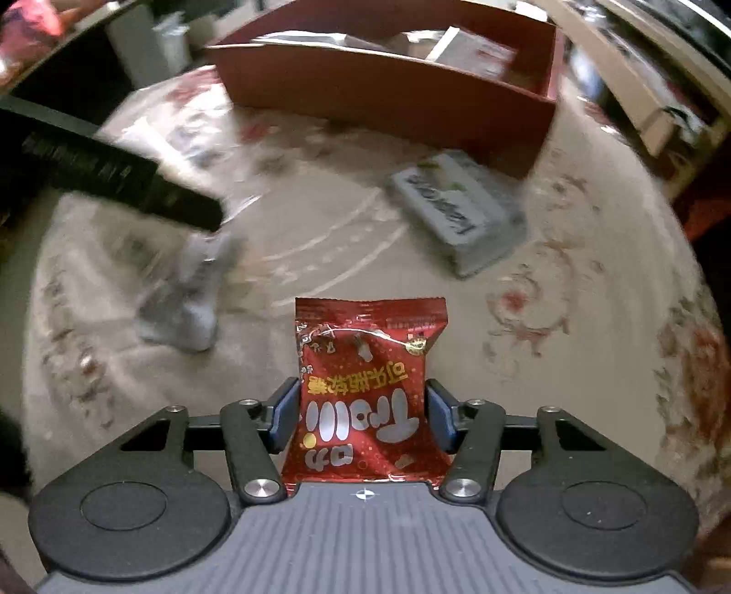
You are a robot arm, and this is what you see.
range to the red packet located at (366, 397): 5.1 inches.
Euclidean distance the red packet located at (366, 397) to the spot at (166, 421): 3.0 inches.
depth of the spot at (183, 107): 11.0 inches.
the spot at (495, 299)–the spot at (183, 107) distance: 13.9 inches.
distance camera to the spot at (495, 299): 7.1 inches.
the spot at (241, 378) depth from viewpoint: 6.8 inches.
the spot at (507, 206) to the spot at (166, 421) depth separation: 4.1 inches.
